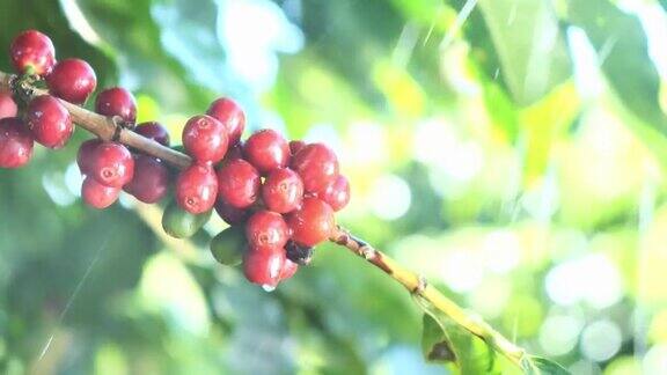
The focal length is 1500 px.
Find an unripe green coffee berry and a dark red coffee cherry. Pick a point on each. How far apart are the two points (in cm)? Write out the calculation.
Unripe green coffee berry: at (182, 221), depth ≈ 43.8 cm
Dark red coffee cherry: at (49, 122), depth ≈ 41.4 cm
Difference across the image ≈ 4.4 cm
Depth difference = 43.8 - 41.4 = 2.4 cm
Total distance = √(difference across the image² + depth difference²) = √(4.4² + 2.4²) = 5.0 cm
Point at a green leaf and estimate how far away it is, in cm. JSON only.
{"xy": [435, 343], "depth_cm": 48.1}
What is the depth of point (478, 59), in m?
0.495
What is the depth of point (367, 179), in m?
0.494
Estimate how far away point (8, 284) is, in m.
0.474
